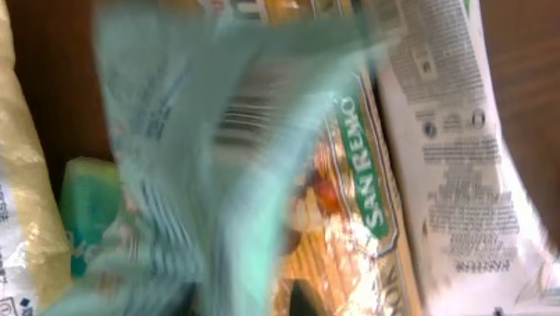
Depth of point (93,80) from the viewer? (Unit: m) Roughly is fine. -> approximately 0.19 meters
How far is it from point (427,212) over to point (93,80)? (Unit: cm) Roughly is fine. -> approximately 16 centimeters
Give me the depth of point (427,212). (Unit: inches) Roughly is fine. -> approximately 8 inches
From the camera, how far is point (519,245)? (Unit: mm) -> approximately 193 millimeters
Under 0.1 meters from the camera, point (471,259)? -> nope
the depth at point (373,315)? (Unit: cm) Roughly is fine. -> approximately 19 centimeters
